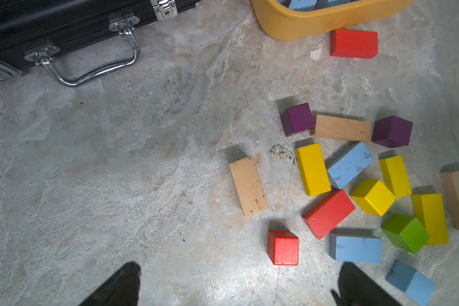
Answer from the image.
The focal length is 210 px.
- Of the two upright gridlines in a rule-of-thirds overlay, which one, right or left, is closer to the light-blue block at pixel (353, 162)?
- right
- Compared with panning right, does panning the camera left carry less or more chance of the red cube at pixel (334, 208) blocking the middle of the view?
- less
